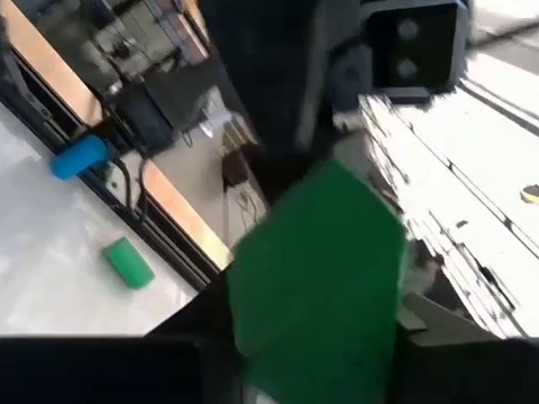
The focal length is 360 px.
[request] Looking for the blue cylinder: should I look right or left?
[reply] Left
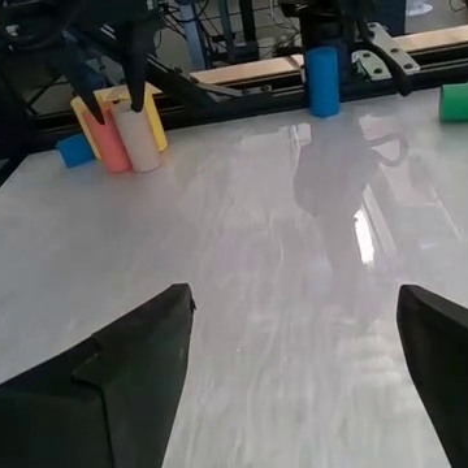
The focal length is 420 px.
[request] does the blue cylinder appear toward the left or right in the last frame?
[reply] Right
